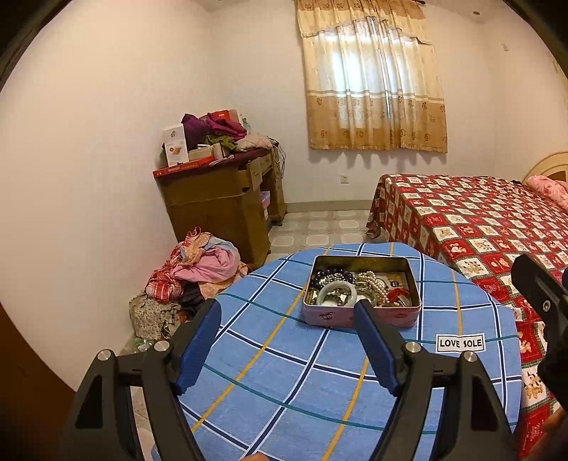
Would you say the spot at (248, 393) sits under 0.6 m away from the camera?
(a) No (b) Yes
(b)

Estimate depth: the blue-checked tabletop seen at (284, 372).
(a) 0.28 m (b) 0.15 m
(a)

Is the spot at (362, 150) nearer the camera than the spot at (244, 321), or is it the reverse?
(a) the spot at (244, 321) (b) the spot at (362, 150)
(a)

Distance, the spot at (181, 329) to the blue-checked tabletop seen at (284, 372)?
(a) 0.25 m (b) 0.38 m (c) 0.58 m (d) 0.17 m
(a)

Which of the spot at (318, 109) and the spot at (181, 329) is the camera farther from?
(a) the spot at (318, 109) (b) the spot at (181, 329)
(a)

